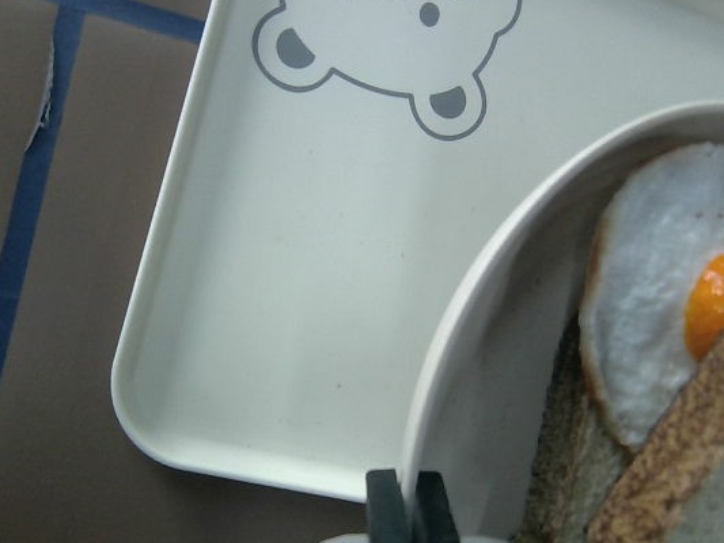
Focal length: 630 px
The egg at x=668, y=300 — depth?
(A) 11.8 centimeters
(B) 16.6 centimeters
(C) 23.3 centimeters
(B) 16.6 centimeters
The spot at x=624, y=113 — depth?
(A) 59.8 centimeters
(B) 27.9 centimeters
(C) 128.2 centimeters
(B) 27.9 centimeters
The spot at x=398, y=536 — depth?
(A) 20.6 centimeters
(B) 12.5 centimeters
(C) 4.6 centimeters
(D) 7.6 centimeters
(B) 12.5 centimeters
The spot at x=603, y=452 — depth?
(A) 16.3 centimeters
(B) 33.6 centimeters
(A) 16.3 centimeters
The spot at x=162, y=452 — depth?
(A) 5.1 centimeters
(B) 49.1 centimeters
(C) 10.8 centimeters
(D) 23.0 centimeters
(D) 23.0 centimeters
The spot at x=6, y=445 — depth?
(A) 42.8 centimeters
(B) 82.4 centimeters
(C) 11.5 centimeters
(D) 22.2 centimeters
(D) 22.2 centimeters
